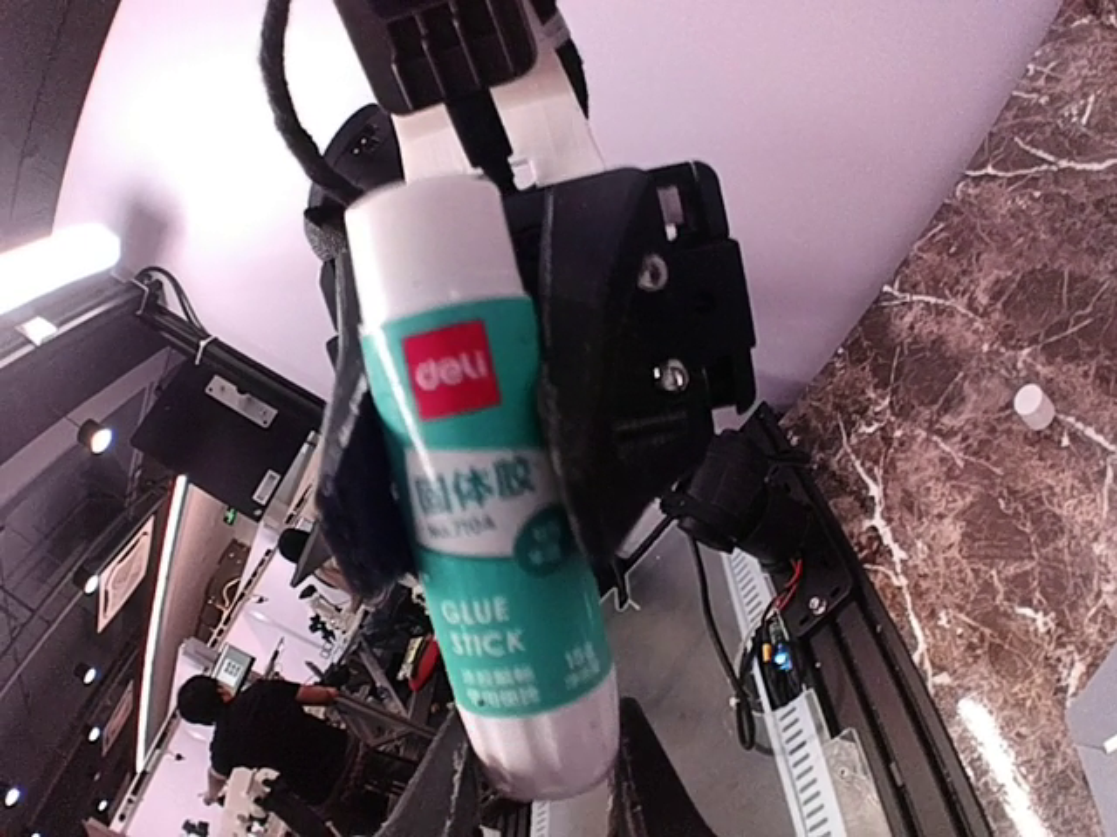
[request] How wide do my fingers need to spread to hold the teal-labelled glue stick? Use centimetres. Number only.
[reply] 1.9
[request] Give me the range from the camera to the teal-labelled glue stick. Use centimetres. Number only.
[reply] 7.0
